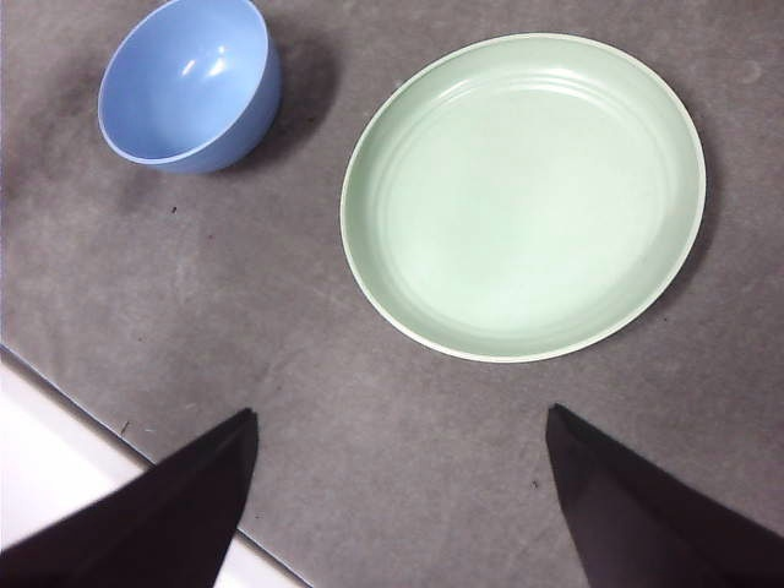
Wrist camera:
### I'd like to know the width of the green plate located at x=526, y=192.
Approx. 19.9 centimeters

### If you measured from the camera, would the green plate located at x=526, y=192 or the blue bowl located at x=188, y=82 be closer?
The green plate

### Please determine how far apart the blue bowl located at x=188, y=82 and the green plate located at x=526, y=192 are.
Approx. 27.9 centimeters

